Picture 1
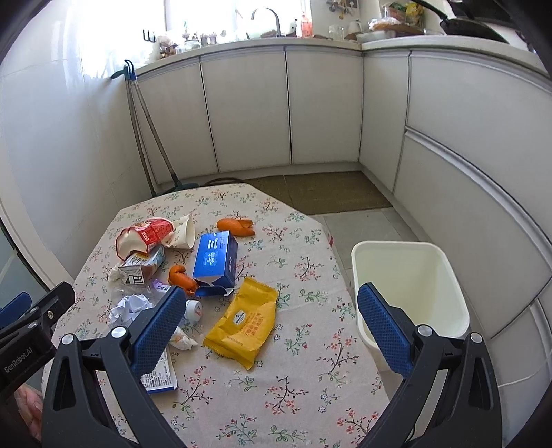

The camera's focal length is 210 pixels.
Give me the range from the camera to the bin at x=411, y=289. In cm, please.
43.5
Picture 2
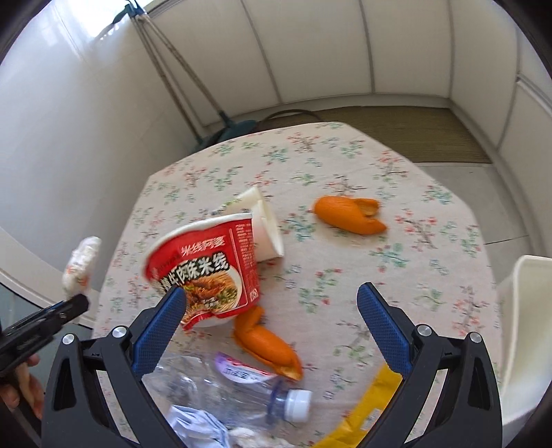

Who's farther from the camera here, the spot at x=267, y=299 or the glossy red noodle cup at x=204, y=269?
spot at x=267, y=299
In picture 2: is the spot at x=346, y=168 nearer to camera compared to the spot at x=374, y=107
Yes
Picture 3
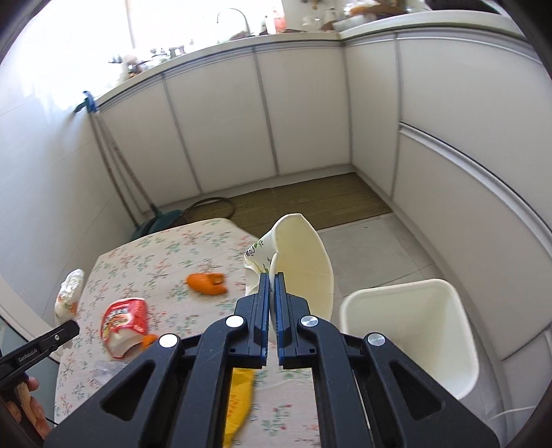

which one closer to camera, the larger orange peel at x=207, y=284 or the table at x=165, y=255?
larger orange peel
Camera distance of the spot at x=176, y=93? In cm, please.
71.8
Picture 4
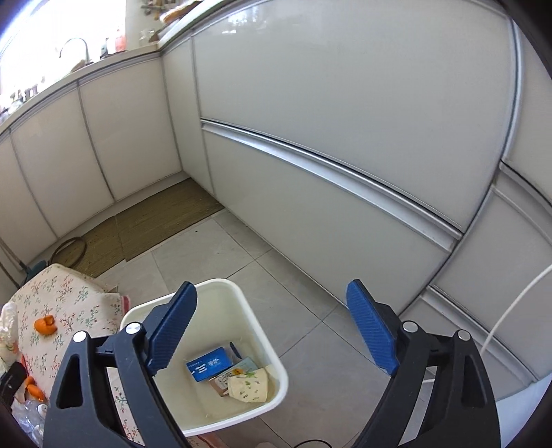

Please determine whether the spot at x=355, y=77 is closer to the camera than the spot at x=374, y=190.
Yes
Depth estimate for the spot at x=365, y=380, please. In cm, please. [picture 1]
20.5
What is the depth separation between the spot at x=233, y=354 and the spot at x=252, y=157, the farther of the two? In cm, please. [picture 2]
13.8
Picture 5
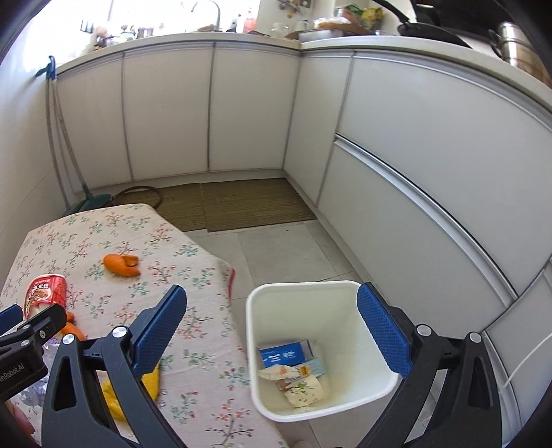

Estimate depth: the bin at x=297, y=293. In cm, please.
35.9
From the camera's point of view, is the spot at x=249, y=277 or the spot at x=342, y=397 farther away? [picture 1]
spot at x=249, y=277
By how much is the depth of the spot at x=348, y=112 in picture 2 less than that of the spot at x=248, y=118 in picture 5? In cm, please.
12.5
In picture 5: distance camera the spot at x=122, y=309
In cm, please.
26.4
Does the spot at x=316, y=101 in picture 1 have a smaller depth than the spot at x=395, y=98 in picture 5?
No
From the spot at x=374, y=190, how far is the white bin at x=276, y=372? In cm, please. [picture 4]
28.8
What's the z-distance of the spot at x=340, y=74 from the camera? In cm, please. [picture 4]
22.5
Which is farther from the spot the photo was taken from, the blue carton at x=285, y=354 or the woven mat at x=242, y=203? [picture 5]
woven mat
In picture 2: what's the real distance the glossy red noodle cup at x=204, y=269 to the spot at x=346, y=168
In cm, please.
23.1
